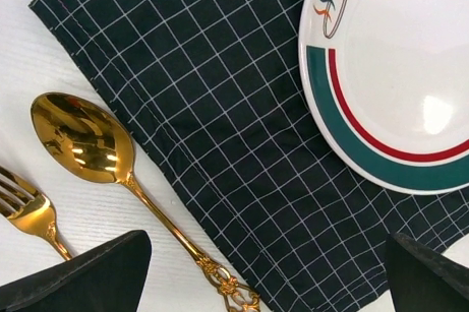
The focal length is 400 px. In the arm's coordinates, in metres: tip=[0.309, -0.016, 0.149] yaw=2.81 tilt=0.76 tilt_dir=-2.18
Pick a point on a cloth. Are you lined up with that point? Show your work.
Cloth: pixel (180, 30)
Spot straight below the gripper: (226, 189)
Gap right in the image ≈ -0.028 m
Gap up in the image ≈ 0.102 m
Image right, in the arm's axes = (cos(yaw), sin(yaw)) = (cos(2.81), sin(2.81)) = (-0.946, 0.326)
Image up, in the arm's axes = (-sin(yaw), cos(yaw)) = (-0.326, -0.946)
Move = gap right · image right + gap up · image up = -0.028 · (-0.946, 0.326) + 0.102 · (-0.326, -0.946) = (-0.007, -0.106) m
New position = tip + move = (0.309, -0.016) + (-0.007, -0.106) = (0.302, -0.122) m
Distance to move = √((-0.007)² + (-0.106)²) = 0.106 m
Lined up (within 0.02 m)? 0.106 ≥ 0.02, so no
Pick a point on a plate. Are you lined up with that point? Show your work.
Plate: pixel (429, 41)
Spot straight below the gripper: (226, 189)
Gap right in the image ≈ 0.144 m
Gap up in the image ≈ 0.104 m
Image right, in the arm's axes = (cos(yaw), sin(yaw)) = (cos(2.81), sin(2.81)) = (-0.946, 0.326)
Image up, in the arm's axes = (-sin(yaw), cos(yaw)) = (-0.326, -0.946)
Move = gap right · image right + gap up · image up = 0.144 · (-0.946, 0.326) + 0.104 · (-0.326, -0.946) = (-0.170, -0.051) m
New position = tip + move = (0.309, -0.016) + (-0.170, -0.051) = (0.139, -0.067) m
Distance to move = √((-0.170)² + (-0.051)²) = 0.177 m
Lined up (within 0.02 m)? 0.177 ≥ 0.02, so no
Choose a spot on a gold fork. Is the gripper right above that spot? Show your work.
Gold fork: pixel (17, 200)
Spot straight below the gripper: (226, 189)
Gap right in the image ≈ -0.129 m
Gap up in the image ≈ -0.002 m
Image right, in the arm's axes = (cos(yaw), sin(yaw)) = (cos(2.81), sin(2.81)) = (-0.946, 0.326)
Image up, in the arm's axes = (-sin(yaw), cos(yaw)) = (-0.326, -0.946)
Move = gap right · image right + gap up · image up = -0.129 · (-0.946, 0.326) + (-0.002) · (-0.326, -0.946) = (0.123, -0.040) m
New position = tip + move = (0.309, -0.016) + (0.123, -0.040) = (0.432, -0.056) m
Distance to move = √(0.123² + (-0.040)²) = 0.129 m
Lined up (within 0.02 m)? 0.129 ≥ 0.02, so no
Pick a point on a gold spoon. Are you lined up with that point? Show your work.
Gold spoon: pixel (80, 134)
Spot straight below the gripper: (226, 189)
Gap right in the image ≈ -0.085 m
Gap up in the image ≈ 0.038 m
Image right, in the arm's axes = (cos(yaw), sin(yaw)) = (cos(2.81), sin(2.81)) = (-0.946, 0.326)
Image up, in the arm's axes = (-sin(yaw), cos(yaw)) = (-0.326, -0.946)
Move = gap right · image right + gap up · image up = -0.085 · (-0.946, 0.326) + 0.038 · (-0.326, -0.946) = (0.068, -0.064) m
New position = tip + move = (0.309, -0.016) + (0.068, -0.064) = (0.377, -0.080) m
Distance to move = √(0.068² + (-0.064)²) = 0.093 m
Lined up (within 0.02 m)? 0.093 ≥ 0.02, so no
